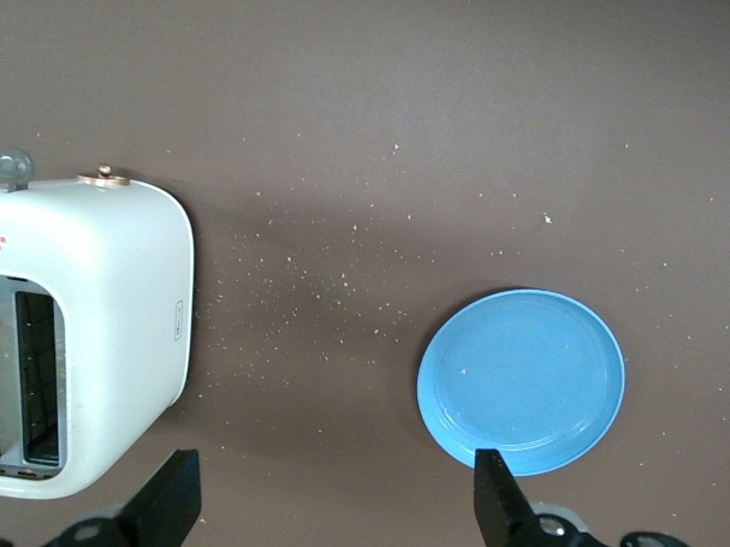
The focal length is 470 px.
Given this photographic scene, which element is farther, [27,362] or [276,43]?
[276,43]

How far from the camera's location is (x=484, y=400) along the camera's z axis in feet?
1.54

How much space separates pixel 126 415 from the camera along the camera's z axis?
1.147ft

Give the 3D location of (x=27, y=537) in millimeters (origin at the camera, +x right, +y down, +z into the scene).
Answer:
(-398, 311, 542)

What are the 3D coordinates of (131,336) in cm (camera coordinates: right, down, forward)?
(-17.0, 4.6, 33.8)

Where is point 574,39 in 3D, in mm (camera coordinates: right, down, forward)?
(177, -199, 394)

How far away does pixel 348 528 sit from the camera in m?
0.52

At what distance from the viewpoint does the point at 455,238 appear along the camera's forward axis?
17.25 inches

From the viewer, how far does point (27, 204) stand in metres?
0.29

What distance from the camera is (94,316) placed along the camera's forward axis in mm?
300

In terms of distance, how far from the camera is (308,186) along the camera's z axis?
1.418 ft

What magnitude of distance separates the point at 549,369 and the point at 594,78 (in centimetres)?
27.0

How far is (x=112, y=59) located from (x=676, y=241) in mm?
537

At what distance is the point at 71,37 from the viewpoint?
410 millimetres

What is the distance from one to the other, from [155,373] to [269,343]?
0.11 metres

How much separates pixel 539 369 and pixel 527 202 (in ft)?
0.54

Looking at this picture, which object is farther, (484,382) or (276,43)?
(484,382)

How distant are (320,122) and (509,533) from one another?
374 mm

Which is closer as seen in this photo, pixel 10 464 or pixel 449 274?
pixel 10 464

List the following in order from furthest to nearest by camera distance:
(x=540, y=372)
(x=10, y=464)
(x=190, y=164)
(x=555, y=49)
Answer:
(x=540, y=372)
(x=190, y=164)
(x=555, y=49)
(x=10, y=464)

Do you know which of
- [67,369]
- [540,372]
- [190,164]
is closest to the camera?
[67,369]

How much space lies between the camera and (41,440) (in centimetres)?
34.2
